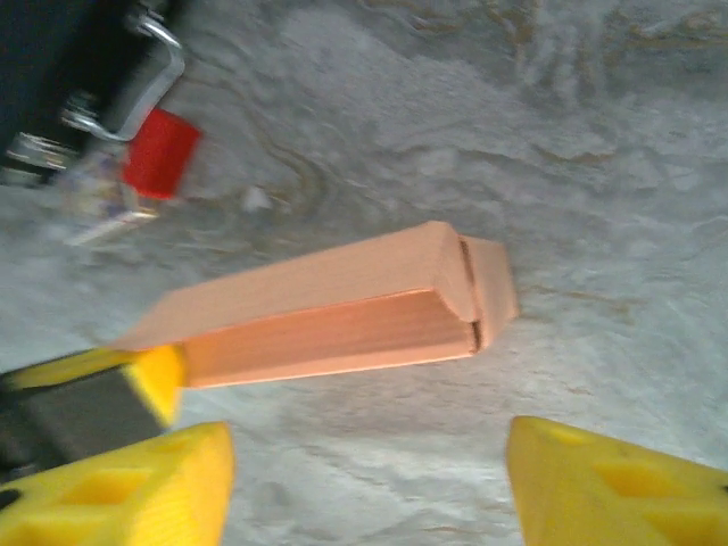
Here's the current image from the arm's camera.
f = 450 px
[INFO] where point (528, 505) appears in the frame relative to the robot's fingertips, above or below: Below.
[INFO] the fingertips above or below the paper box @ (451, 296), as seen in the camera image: Below.
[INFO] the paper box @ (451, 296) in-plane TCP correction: 2.6 cm right, 0.6 cm up.
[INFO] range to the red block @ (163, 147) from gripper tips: 29.5 cm.
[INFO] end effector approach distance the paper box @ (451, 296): 5.3 cm.
